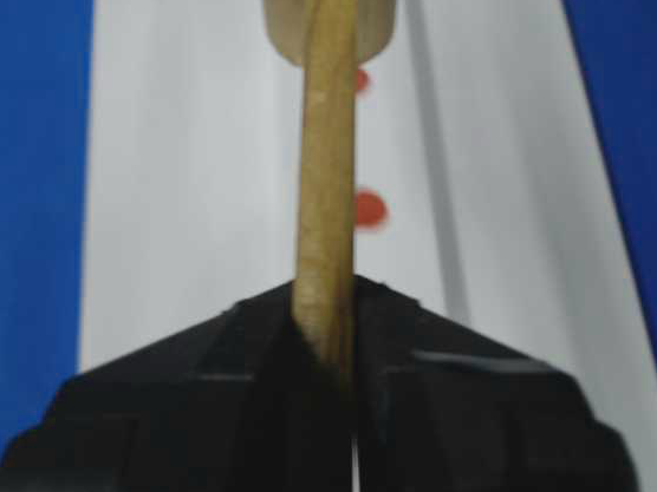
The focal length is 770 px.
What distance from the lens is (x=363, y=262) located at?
0.312m

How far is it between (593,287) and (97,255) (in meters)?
0.212

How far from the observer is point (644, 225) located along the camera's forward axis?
1.149 ft

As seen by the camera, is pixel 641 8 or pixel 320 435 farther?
pixel 641 8

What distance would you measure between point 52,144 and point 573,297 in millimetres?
238

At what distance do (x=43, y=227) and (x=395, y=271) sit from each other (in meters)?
0.150

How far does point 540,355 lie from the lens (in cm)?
31.9

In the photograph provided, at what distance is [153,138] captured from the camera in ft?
1.133

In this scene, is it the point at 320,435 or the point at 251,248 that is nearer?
the point at 320,435

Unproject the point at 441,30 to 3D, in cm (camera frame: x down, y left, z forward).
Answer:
(-10.8, -5.6, 38.4)

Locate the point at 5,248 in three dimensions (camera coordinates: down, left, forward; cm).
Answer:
(0.1, 13.4, 32.0)

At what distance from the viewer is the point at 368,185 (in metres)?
0.328

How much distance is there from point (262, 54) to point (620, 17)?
18.8 centimetres

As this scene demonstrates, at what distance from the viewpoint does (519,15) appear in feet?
1.288

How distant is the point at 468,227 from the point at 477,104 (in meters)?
0.066

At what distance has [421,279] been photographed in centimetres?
31.2

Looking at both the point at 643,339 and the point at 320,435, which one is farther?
the point at 643,339

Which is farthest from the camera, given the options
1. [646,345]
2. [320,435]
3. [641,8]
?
[641,8]

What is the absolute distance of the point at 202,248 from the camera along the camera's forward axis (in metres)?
0.325

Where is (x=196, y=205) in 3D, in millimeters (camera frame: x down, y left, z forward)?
(-17, 57, 333)

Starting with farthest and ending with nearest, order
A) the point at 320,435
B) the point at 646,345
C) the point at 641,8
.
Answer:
1. the point at 641,8
2. the point at 646,345
3. the point at 320,435

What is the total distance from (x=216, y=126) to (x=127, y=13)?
0.078 meters

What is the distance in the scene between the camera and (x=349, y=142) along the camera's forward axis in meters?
0.127
